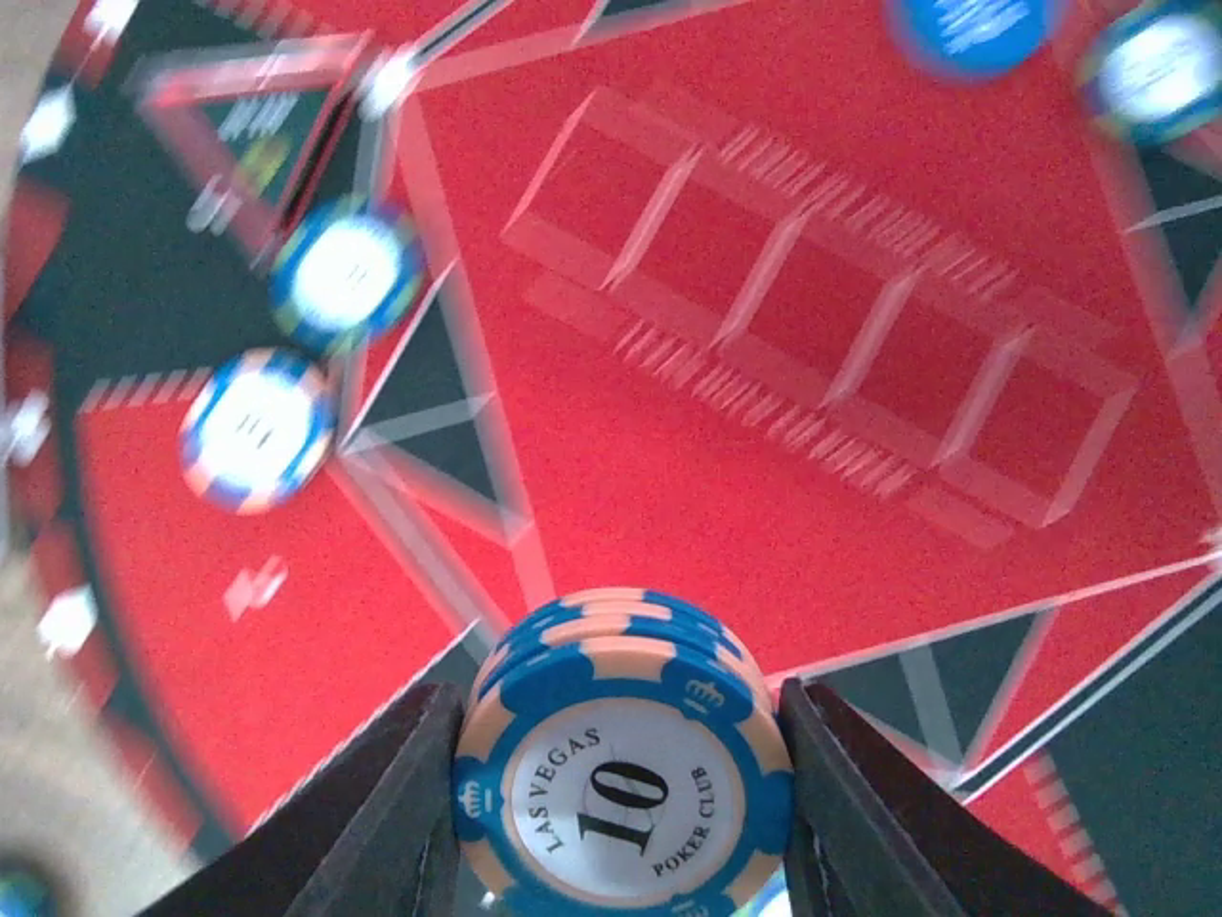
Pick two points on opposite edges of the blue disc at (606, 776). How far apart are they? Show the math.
Actual size ≈ 3.9 cm
Opposite edges: (453, 776), (791, 776)
Size in the image = 791 − 453 = 338 px
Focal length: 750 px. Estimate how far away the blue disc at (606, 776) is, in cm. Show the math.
Distance from the camera = focal length × actual size / size in the image = 750 × 3.9 / 338 = 8.7 cm
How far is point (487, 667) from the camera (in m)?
0.094
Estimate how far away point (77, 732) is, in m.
0.220
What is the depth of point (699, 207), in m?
0.225
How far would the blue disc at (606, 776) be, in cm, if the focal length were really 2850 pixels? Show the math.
Distance from the camera = focal length × actual size / size in the image = 2850 × 3.9 / 338 = 32.9 cm
